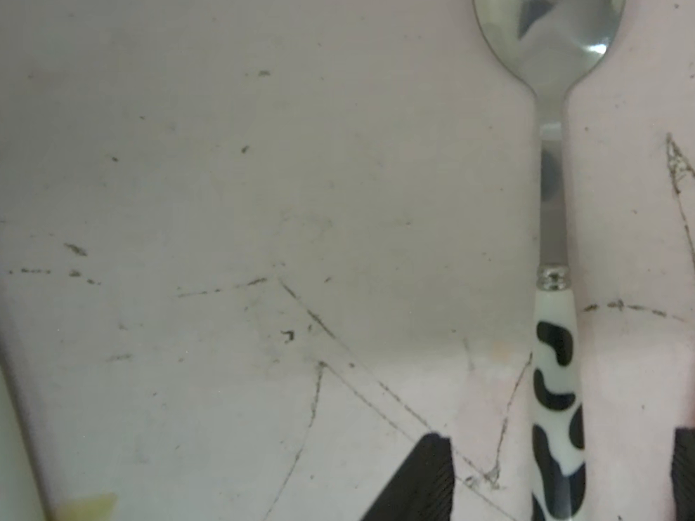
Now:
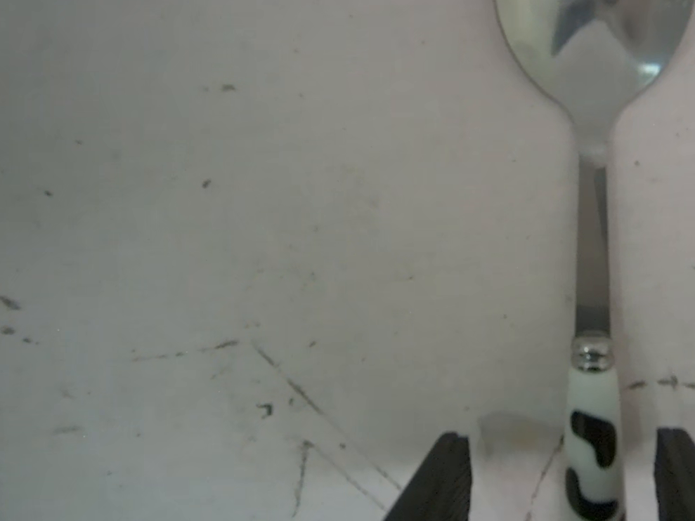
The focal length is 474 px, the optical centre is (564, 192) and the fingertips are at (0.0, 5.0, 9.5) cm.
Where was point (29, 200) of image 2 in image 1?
[97, 165]
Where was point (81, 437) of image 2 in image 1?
[132, 363]
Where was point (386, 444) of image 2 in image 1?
[387, 362]
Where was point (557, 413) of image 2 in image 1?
[527, 332]
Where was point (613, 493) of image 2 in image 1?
[572, 388]
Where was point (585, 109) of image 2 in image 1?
[544, 86]
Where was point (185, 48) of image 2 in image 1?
[229, 43]
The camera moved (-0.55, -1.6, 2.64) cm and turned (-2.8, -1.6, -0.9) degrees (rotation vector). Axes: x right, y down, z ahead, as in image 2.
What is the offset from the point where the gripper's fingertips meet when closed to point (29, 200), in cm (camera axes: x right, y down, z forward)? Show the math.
Same point in image 1: (97, 165)
Lens distortion: small
Corrected for the turn = (97, 165) rotated by (2.8, 1.6, 0.9) degrees = (121, 136)
Parallax in x = 121 - 29 = 92 px
Pixels from centre = 121 - 564 = -443 px
Depth = (focal length × move right - pixels from centre × move ahead) / parallax = (474 × (-0.55) - (-443) × 2.64) / 92 = (-260.7 - (-1169.52)) / 92 = 908.82 / 92 = 9.9 cm
Right of the camera = (x - centre x) × depth / focal length = (29 - 564) × 9.9 / 474 = -11.2 cm
Down from the camera = (y - centre y) × depth / focal length = (200 - 192) × 9.9 / 474 = 0.2 cm
Offset = (right, down, depth) - fingertips = (-11.2, 0.2, 9.9) - (0.0, 5.0, 9.5) = (-11.2, -4.8, 0.4) cm
Between the fingers? no
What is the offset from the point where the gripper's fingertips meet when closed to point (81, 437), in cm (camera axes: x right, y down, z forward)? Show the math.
Same point in image 1: (132, 363)
Lens distortion: small
Corrected for the turn = (132, 363) rotated by (2.8, 1.6, 0.9) degrees = (160, 327)
Parallax in y = 327 - 437 = -110 px
Pixels from centre = 327 - 192 = 135 px
Depth = (focal length × move down - pixels from centre × move ahead) / parallax = (474 × (-1.6) - 135 × 2.64) / (-110) = (-758.4 - 356.4) / (-110) = -1114.8 / (-110) = 10.1 cm
Right of the camera ≈ -10.3 cm
Down from the camera ≈ 4.9 cm
Offset = (right, down, depth) - fingertips = (-10.3, 4.9, 10.1) - (0.0, 5.0, 9.5) = (-10.3, -0.1, 0.6) cm
Between the fingers? no
